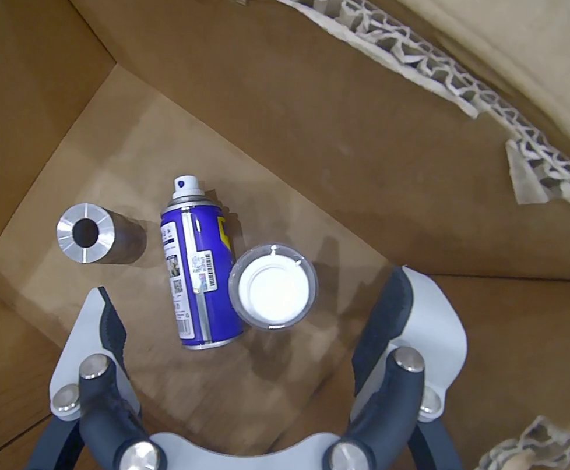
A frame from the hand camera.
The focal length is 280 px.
What is the depth value of point (406,179)? (Unit: centimetres) 12.5
What is the depth value of the box located at (10,96)? (Unit: centimetres) 16.7
What is the depth value of the spray can located at (200,279)? (Unit: centimetres) 16.7
What is the depth value of point (359,328)? (Unit: centimetres) 21.7
What is the depth value of point (326,208)? (Unit: centimetres) 21.6
What is the depth value of point (432,459)? (Unit: centimetres) 6.8
In this picture, how far from the camera is point (413,418)? (Unit: centimetres) 6.5
